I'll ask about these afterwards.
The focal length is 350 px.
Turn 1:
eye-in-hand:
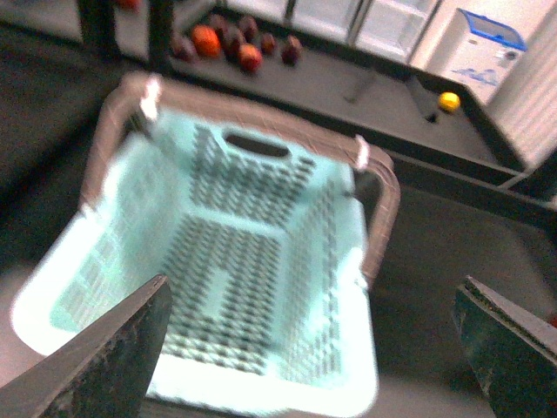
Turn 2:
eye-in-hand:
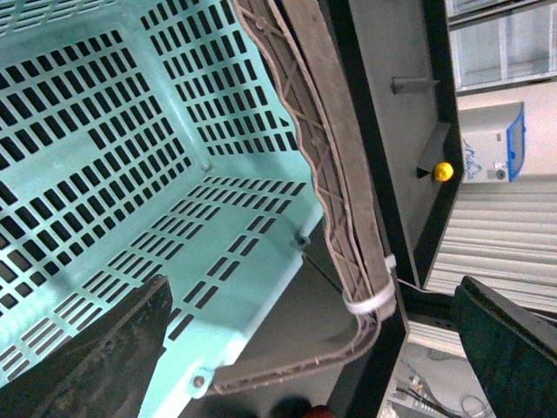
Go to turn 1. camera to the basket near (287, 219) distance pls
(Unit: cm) The basket near (287, 219) sits about 61 cm away.
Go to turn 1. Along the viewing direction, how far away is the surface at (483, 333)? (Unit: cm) That's 9 cm.
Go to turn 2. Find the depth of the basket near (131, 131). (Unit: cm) 37 cm.
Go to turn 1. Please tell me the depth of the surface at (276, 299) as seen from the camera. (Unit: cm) The surface at (276, 299) sits about 54 cm away.
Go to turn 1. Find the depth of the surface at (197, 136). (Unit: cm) Approximately 52 cm.
